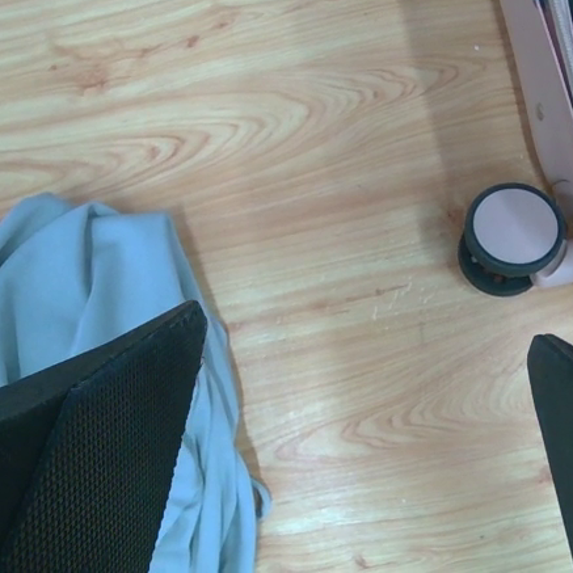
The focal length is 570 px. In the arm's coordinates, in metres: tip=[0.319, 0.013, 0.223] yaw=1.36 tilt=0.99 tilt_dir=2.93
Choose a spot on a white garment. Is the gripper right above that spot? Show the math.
White garment: pixel (80, 270)
Going straight down, the gripper lands at: (363, 330)
Error right in the picture ≈ -0.154 m
Error up in the picture ≈ 0.030 m
Picture right, in the arm's axes = (cos(yaw), sin(yaw)) = (cos(1.36), sin(1.36)) = (0.209, 0.978)
Picture up, in the arm's axes = (-sin(yaw), cos(yaw)) = (-0.978, 0.209)
Move = error right × picture right + error up × picture up = -0.154 × (0.209, 0.978) + 0.030 × (-0.978, 0.209) = (-0.062, -0.144) m
New position = tip + move = (0.319, 0.013) + (-0.062, -0.144) = (0.257, -0.131) m
Distance to move = √((-0.062)² + (-0.144)²) = 0.157 m
Lined up (within 0.02 m)? 0.157 ≥ 0.02, so no
